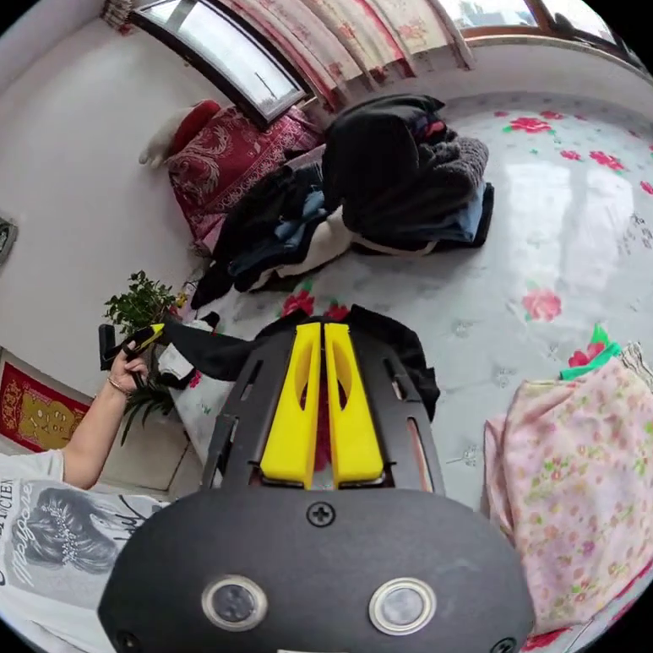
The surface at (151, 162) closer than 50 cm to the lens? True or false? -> false
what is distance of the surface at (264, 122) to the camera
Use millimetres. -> That's 1196 mm.
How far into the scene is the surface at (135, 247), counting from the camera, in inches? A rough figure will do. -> That's 51 in.
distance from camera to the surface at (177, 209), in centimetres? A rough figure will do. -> Somewhere near 143 cm.
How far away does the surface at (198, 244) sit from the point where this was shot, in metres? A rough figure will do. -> 1.34 m or so.
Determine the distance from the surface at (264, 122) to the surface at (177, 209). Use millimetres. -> It's about 874 mm.
